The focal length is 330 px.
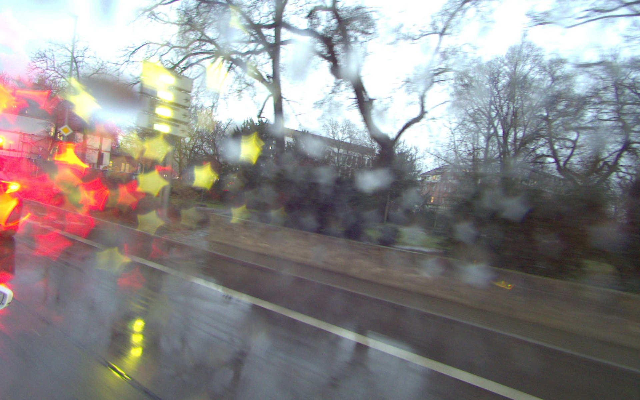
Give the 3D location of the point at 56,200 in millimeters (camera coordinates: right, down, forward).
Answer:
(-12172, -365, 15084)

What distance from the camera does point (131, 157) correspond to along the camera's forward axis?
11.4 m

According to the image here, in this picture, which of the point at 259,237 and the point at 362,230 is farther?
the point at 362,230

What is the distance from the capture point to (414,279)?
21.5 ft

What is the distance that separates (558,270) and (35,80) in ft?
67.5

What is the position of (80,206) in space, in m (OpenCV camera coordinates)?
(-9.94, -0.11, 13.57)

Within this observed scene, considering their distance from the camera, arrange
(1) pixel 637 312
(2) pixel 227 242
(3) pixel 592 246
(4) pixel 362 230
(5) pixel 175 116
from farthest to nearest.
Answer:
(5) pixel 175 116, (4) pixel 362 230, (2) pixel 227 242, (3) pixel 592 246, (1) pixel 637 312

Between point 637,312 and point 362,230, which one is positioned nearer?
point 637,312

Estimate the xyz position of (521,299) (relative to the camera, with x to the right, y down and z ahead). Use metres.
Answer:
(3.42, 1.49, 5.62)

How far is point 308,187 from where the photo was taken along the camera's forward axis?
939 cm

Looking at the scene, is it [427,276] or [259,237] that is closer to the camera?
[427,276]

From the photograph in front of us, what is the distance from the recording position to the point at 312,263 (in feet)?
25.5

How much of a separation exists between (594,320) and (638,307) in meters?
0.58

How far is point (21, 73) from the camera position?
14447 millimetres

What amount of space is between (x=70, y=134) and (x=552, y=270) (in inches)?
782

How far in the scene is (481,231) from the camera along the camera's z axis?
23.8 feet

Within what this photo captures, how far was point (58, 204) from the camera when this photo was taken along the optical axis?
1465cm

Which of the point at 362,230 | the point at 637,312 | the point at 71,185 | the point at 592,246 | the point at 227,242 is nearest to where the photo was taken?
the point at 637,312

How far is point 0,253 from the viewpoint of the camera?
615cm

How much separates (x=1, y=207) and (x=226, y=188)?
84.2ft

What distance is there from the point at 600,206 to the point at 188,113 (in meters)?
12.6

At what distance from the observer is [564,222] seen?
6555 mm

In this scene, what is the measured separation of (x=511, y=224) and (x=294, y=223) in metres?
5.51
